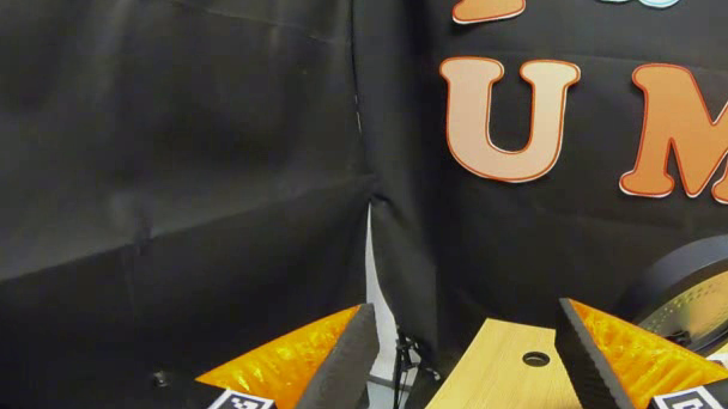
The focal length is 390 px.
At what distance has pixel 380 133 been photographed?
1.00 metres

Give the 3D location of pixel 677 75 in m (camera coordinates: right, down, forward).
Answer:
(0.626, -0.280, 0.540)

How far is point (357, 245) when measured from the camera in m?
1.06

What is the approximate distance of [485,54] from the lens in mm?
790

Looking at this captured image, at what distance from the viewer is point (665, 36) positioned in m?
0.54

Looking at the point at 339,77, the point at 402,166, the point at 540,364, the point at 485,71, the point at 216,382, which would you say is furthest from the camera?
the point at 402,166

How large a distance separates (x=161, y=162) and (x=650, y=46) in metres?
0.96

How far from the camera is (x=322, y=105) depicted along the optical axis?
0.88 m

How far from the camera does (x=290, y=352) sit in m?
0.12

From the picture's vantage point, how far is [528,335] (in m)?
0.81

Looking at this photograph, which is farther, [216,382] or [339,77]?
[339,77]

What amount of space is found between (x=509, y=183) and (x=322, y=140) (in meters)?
0.46

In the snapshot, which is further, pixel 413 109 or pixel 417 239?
pixel 417 239

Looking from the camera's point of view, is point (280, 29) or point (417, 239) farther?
point (417, 239)

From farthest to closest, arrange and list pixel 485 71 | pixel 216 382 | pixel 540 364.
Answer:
pixel 485 71
pixel 540 364
pixel 216 382

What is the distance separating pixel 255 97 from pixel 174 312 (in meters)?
0.47

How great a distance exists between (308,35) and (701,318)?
3.116 ft

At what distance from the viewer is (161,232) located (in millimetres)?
546

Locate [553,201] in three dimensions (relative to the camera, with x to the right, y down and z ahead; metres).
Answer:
(0.425, 0.002, 0.790)

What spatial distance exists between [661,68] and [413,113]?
62.6 centimetres

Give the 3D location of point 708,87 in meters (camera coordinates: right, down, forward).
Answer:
(0.690, -0.247, 0.508)

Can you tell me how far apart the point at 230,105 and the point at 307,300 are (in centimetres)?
51.5

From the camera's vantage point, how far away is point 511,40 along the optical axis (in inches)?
29.17
